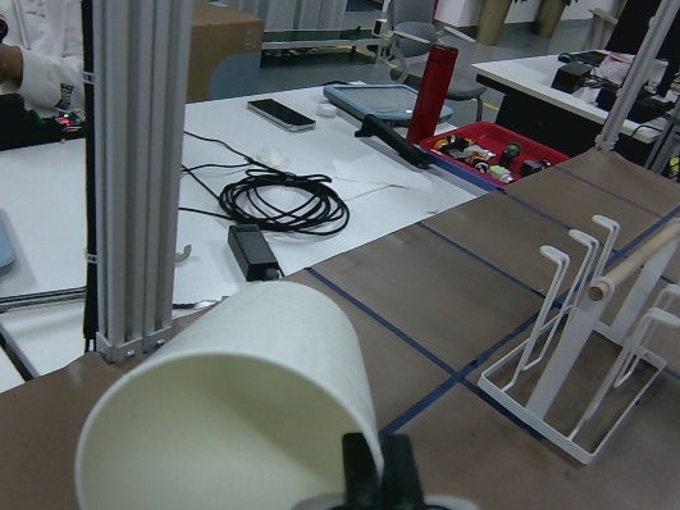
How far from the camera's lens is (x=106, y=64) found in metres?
0.409

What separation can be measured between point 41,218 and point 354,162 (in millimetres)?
620

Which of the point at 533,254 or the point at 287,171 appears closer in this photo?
the point at 533,254

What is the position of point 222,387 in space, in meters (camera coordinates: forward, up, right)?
(0.210, -0.047, -0.042)

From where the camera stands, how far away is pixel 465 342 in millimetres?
694

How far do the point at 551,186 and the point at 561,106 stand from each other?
3.116ft

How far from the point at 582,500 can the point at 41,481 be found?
45.5 centimetres

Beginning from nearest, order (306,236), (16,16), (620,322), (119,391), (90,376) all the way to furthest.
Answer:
(119,391)
(90,376)
(620,322)
(306,236)
(16,16)

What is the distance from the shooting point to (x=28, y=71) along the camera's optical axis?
1249mm

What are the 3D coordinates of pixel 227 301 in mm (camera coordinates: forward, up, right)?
(203, -16, -39)

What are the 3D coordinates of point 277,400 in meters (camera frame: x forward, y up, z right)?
(0.214, -0.052, -0.023)

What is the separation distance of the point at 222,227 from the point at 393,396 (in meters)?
0.463

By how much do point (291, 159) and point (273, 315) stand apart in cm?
105.7

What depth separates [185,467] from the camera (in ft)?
0.595

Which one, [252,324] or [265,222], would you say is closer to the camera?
[252,324]

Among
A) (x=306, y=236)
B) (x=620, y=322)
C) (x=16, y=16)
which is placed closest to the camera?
(x=620, y=322)

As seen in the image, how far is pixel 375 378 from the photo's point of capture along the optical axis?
615 millimetres

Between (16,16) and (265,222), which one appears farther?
(16,16)

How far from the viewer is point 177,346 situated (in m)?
0.155

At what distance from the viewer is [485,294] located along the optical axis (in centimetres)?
79.0

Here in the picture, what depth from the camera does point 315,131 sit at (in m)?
1.358

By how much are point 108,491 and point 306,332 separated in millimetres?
67

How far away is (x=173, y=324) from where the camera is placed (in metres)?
0.608
